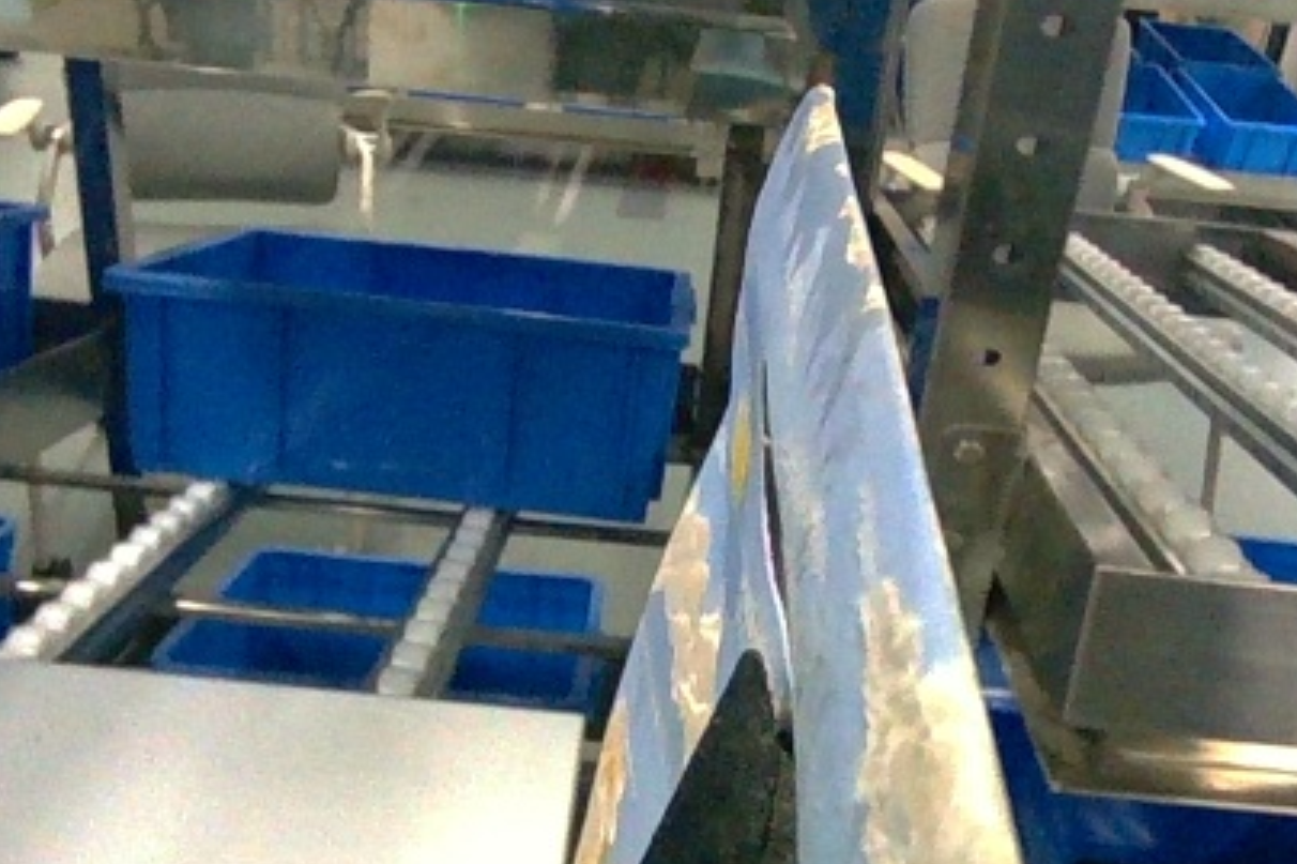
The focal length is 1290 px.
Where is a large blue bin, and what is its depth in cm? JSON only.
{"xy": [325, 361], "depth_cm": 102.2}
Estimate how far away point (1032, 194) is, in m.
0.570
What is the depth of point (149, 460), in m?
1.055
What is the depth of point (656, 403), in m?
1.031
